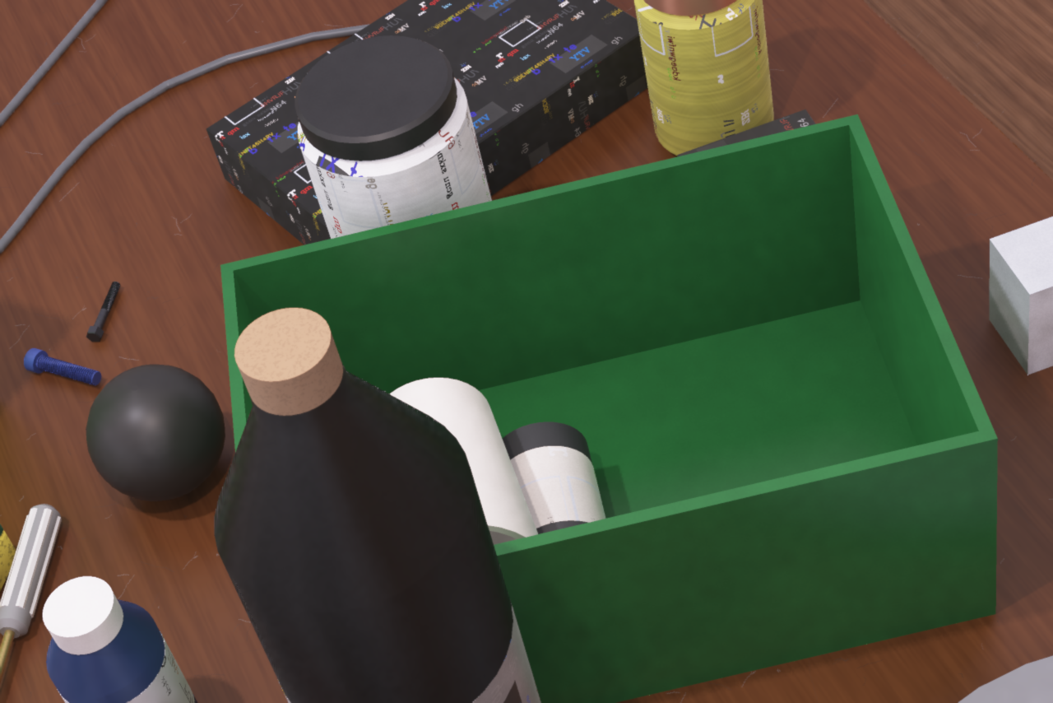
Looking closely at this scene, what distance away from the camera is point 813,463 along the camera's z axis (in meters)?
0.933

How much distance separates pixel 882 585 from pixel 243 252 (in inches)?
16.96

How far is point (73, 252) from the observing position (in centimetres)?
112.3

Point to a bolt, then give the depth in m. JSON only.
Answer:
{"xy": [59, 367], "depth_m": 1.050}

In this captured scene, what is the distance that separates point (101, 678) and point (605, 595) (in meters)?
0.211

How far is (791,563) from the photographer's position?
815 mm

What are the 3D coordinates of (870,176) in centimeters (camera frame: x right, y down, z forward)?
(15.3, -7.7, 88.6)

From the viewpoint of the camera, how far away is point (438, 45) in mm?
1128

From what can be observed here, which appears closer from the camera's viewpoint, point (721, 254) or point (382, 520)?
point (382, 520)

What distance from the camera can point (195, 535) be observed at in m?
0.970

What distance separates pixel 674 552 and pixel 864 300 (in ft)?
0.787

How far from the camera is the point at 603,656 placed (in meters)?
0.841

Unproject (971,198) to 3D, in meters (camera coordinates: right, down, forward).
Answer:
(0.230, -0.079, 1.034)

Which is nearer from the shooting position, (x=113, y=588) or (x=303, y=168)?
(x=113, y=588)

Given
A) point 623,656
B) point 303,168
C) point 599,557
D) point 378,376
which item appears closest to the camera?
point 599,557

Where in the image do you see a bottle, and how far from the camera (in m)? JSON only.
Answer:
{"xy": [360, 537], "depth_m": 0.627}

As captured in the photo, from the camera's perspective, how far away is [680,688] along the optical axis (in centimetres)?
86.6

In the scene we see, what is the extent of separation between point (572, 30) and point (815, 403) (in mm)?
284

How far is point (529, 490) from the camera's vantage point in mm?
892
